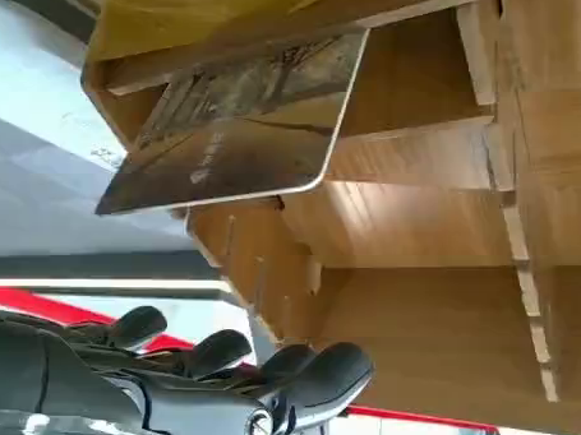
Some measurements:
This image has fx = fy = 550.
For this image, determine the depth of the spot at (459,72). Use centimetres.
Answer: About 13.1 cm.
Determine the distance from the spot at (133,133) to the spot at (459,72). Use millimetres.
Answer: About 90 mm.
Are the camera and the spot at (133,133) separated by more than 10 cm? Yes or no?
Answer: Yes.
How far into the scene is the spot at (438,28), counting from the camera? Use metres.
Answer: About 0.137 m.
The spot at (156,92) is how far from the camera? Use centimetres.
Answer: About 16.5 cm.
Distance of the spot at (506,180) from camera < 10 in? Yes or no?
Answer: Yes.
